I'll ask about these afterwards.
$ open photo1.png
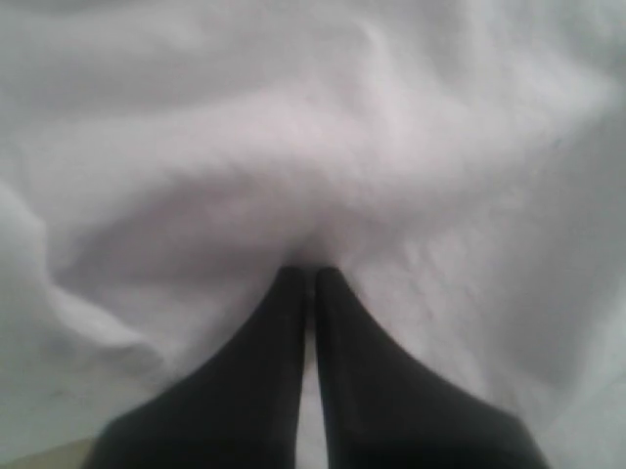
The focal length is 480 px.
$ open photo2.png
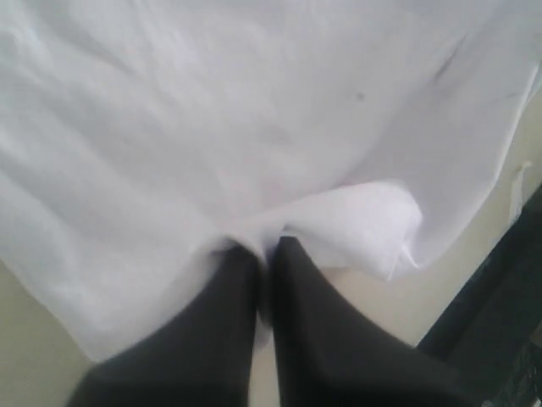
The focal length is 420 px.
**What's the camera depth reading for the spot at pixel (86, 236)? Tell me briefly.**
It's 17.5 cm away.

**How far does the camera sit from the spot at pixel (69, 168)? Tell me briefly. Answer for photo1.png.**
I'd say 11.3 cm.

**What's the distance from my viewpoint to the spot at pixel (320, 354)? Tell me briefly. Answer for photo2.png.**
I'd say 6.8 cm.

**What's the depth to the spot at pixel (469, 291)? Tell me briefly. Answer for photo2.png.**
I'd estimate 38.0 cm.

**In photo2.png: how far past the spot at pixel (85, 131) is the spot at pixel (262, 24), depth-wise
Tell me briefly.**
Just about 3.2 cm.

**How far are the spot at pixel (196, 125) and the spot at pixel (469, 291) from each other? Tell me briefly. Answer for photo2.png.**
~31.1 cm

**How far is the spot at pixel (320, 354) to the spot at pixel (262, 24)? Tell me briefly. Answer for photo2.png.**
Close to 16.8 cm.

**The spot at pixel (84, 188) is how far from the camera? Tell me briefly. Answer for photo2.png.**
The spot at pixel (84, 188) sits about 17.1 cm away.

